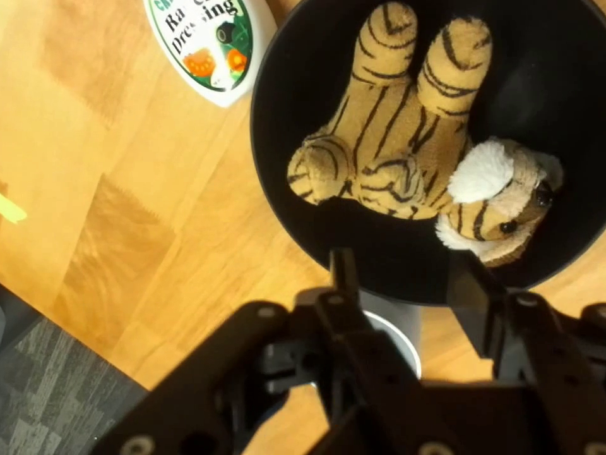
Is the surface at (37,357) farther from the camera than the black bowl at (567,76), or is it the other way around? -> the surface at (37,357)
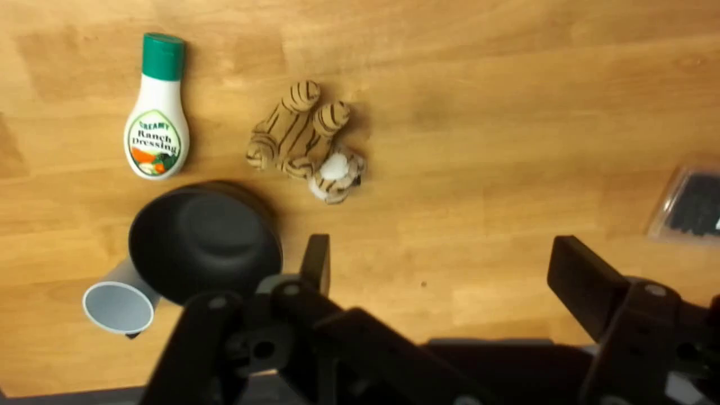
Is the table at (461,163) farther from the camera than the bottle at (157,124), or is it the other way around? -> the table
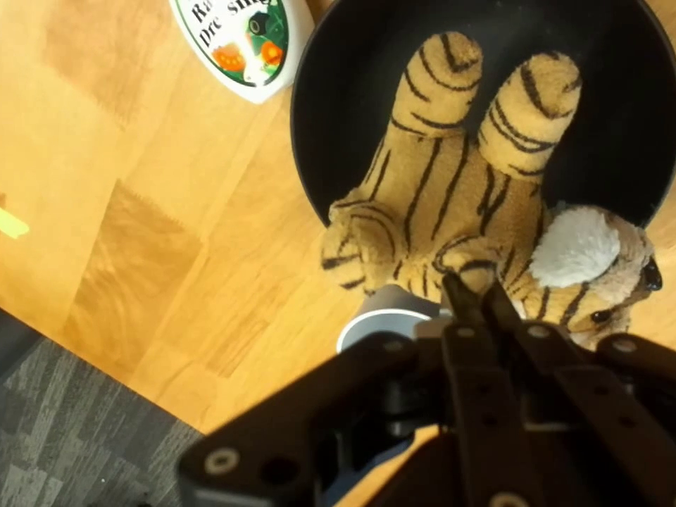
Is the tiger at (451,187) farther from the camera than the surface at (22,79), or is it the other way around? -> the surface at (22,79)
